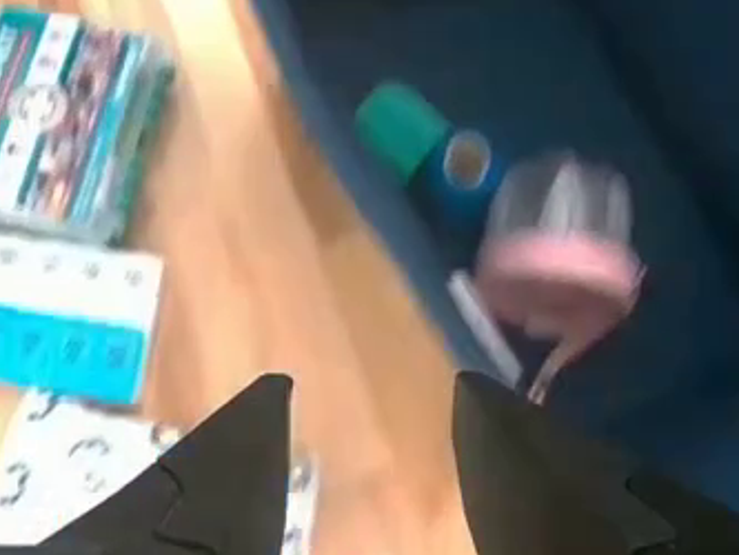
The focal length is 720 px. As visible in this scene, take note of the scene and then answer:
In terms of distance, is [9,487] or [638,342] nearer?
[9,487]

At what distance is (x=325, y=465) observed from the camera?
45.2cm

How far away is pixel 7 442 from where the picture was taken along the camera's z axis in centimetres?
39.1

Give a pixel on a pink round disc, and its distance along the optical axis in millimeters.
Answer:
(560, 260), 435 millimeters

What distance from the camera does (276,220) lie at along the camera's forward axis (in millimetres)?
488

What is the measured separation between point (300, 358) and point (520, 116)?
0.238m

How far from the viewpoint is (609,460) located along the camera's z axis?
0.078 meters

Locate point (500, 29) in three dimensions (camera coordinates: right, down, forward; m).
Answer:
(0.097, -0.186, 0.551)

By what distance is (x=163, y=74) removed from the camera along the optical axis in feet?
1.537

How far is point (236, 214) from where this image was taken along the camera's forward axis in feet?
1.590

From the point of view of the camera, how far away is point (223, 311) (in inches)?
18.35

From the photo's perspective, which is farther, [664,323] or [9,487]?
[664,323]

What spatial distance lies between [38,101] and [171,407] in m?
0.210

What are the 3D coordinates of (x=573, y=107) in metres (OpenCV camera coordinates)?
(0.148, -0.124, 0.542)

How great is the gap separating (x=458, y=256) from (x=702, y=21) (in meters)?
0.211

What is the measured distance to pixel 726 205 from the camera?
51.5 centimetres

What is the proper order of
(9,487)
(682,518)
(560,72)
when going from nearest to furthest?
(682,518)
(9,487)
(560,72)

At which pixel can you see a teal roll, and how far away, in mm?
(400,123), 492 mm

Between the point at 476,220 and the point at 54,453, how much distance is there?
0.307 metres
